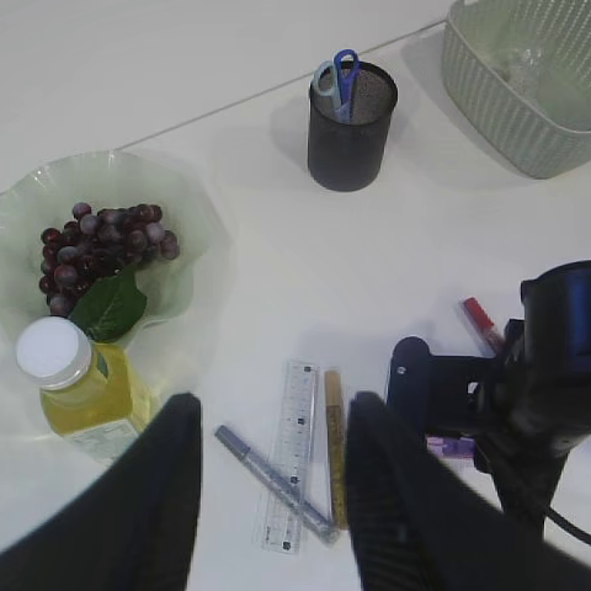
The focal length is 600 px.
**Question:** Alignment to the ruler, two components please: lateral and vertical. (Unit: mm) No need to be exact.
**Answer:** right by 19 mm and down by 251 mm

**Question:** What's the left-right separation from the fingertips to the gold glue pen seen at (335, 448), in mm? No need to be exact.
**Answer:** right by 58 mm

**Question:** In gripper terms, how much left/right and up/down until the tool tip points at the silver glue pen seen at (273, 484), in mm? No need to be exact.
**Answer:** right by 5 mm and down by 268 mm

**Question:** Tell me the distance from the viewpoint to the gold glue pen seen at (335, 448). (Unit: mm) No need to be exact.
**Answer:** 514 mm

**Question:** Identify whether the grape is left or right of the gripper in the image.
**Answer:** left

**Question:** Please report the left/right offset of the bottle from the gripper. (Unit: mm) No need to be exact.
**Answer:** left by 115 mm

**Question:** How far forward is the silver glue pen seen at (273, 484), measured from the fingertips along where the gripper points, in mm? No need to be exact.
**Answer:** 305 mm

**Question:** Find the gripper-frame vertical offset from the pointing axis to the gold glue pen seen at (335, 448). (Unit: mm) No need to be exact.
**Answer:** down by 249 mm

